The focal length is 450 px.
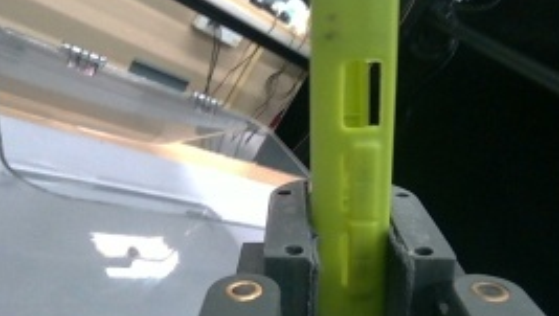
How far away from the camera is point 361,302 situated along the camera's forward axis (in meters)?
0.09

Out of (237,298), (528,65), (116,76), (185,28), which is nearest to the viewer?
(237,298)

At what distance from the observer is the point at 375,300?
88 mm

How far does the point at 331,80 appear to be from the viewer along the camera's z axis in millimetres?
86

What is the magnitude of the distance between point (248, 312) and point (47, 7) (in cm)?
146.4

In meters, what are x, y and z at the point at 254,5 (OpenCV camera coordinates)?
(-0.089, -0.545, 1.671)

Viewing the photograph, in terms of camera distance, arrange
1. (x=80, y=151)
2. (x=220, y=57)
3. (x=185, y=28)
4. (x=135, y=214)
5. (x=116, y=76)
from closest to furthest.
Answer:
(x=135, y=214)
(x=116, y=76)
(x=80, y=151)
(x=185, y=28)
(x=220, y=57)

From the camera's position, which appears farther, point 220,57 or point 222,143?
point 220,57

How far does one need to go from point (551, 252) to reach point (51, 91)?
1.21 meters

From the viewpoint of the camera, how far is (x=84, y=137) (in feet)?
1.14

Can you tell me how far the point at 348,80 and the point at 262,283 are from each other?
0.132 feet

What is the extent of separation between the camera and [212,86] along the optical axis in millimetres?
1666

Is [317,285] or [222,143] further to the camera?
[222,143]

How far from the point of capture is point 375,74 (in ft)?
0.28

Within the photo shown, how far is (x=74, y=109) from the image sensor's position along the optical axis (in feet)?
1.08

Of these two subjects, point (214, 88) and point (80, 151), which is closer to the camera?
point (80, 151)

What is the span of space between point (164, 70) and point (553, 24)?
3.851 feet

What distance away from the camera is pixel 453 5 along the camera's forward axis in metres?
1.45

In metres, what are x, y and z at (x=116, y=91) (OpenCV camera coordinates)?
(-0.118, -0.048, 0.335)

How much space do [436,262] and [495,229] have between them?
1.32 metres

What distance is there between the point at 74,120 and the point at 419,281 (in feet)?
1.04

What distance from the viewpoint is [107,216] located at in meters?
0.19

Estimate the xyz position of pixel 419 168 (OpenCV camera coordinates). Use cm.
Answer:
(46.2, 3.5, 148.3)
